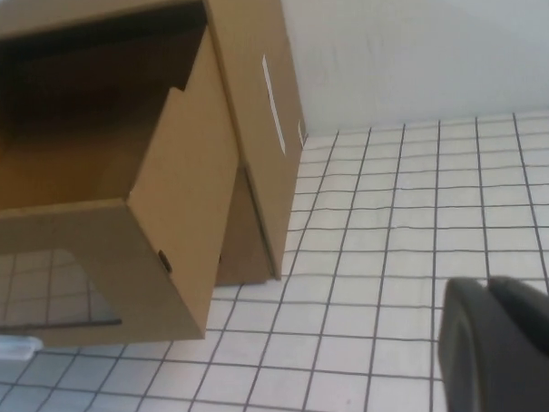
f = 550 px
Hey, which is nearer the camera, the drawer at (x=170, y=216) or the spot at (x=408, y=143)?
drawer at (x=170, y=216)

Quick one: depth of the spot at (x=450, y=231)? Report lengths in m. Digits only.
0.56

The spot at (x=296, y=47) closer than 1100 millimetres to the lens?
Yes

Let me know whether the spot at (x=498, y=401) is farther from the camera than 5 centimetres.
Yes

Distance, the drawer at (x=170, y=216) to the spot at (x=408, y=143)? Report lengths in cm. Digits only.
48

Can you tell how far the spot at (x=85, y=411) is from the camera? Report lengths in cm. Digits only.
47

